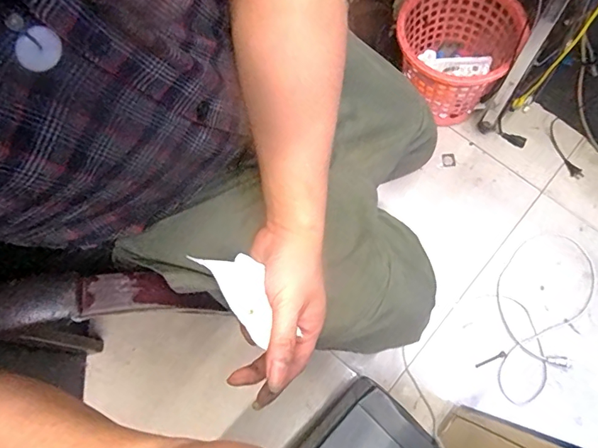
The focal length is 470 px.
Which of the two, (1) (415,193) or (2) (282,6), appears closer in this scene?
(2) (282,6)

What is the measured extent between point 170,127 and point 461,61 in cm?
97.8

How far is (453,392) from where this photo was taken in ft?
3.20

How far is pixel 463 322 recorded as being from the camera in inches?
41.33

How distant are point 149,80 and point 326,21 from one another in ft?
0.45

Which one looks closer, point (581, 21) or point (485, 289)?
point (581, 21)

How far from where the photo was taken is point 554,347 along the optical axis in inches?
39.48

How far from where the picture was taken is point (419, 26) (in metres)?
1.08

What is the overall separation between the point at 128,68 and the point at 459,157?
0.99 m

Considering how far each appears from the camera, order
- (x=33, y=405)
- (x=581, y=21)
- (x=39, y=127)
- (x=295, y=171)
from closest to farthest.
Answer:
(x=39, y=127) → (x=33, y=405) → (x=295, y=171) → (x=581, y=21)

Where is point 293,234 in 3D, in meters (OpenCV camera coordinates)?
(-0.004, 0.009, 0.418)

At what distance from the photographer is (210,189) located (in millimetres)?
470

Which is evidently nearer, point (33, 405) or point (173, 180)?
point (33, 405)

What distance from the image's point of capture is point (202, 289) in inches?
18.49

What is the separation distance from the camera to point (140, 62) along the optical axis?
1.008ft

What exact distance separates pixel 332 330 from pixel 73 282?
0.795 feet

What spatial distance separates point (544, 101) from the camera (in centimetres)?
112.9

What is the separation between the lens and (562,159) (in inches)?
44.37

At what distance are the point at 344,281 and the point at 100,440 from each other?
0.27 meters

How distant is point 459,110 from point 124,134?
93.4 cm

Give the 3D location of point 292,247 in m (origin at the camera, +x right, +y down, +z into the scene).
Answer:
(-0.005, 0.021, 0.412)

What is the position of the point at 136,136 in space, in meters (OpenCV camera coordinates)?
(-0.115, -0.063, 0.341)

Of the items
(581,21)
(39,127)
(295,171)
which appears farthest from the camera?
(581,21)
